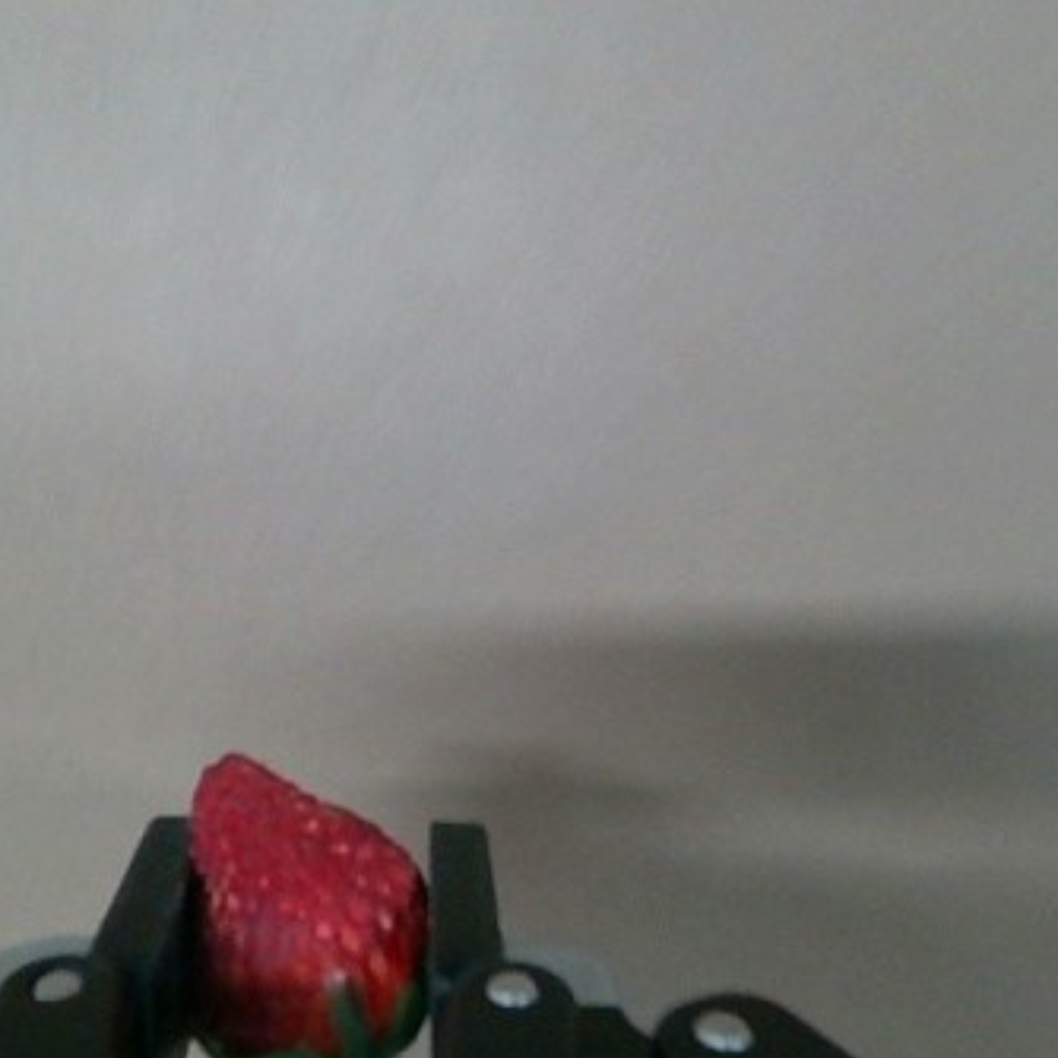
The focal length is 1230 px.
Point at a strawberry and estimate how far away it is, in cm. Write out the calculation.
Location: (315, 901)
Edge pixels: (202, 934), (427, 924)
Apparent size = sqrt((427 - 202)^2 + (934 - 924)^2) = 225 px
Actual size ≈ 2.4 cm
Distance = focal length * actual size / apparent size = 1230 * 2.4 / 225 = 13.1 cm
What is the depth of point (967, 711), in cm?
21.0
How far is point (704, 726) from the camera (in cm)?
21.7
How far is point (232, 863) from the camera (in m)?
0.133
